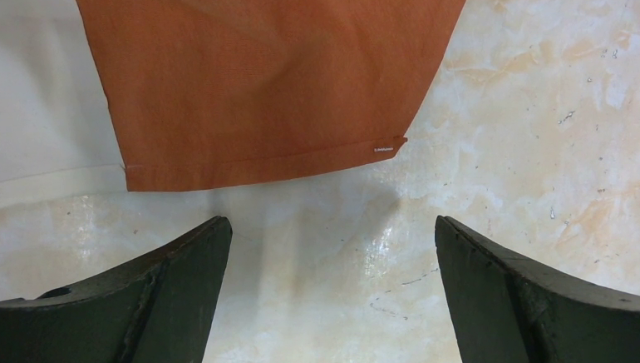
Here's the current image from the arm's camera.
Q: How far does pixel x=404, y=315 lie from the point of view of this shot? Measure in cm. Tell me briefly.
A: Pixel x=404, y=315 appears at a camera distance of 18.3 cm.
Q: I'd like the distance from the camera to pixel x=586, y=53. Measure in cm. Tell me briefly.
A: The estimated depth of pixel x=586, y=53 from the camera is 17.4 cm.
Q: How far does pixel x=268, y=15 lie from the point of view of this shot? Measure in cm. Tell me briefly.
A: Pixel x=268, y=15 appears at a camera distance of 12.4 cm.
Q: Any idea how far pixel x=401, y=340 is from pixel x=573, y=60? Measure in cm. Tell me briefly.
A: From pixel x=401, y=340 to pixel x=573, y=60 it is 16.7 cm.
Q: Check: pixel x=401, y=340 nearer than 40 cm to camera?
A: yes
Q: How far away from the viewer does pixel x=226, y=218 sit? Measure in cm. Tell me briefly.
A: The depth of pixel x=226, y=218 is 14.6 cm.
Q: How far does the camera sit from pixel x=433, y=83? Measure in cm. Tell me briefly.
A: Pixel x=433, y=83 has a depth from the camera of 16.2 cm.
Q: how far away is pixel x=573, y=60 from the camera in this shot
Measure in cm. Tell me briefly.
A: In this image, the depth of pixel x=573, y=60 is roughly 17.4 cm.
